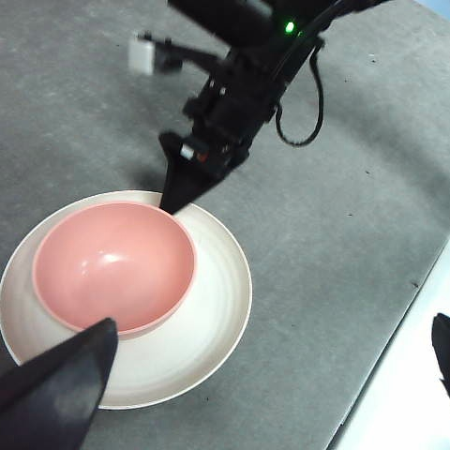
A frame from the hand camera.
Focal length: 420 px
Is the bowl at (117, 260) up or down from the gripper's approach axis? down
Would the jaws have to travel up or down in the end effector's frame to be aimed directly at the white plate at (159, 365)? down
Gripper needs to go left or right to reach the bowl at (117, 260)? left
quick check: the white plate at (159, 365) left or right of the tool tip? left
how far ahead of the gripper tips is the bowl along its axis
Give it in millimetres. 247 mm
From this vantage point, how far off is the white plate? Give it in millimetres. 352 mm
